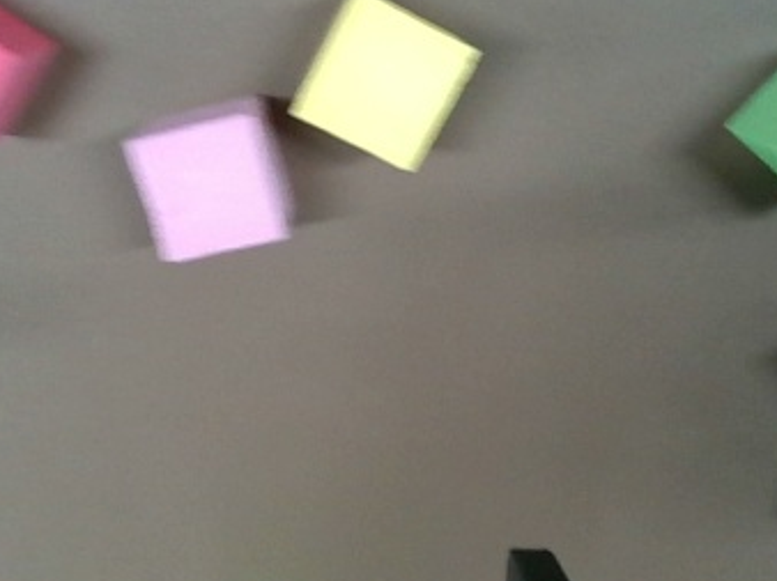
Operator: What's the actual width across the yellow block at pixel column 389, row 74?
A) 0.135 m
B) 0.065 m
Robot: B
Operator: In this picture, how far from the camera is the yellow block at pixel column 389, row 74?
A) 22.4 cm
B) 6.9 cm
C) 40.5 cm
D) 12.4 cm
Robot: C
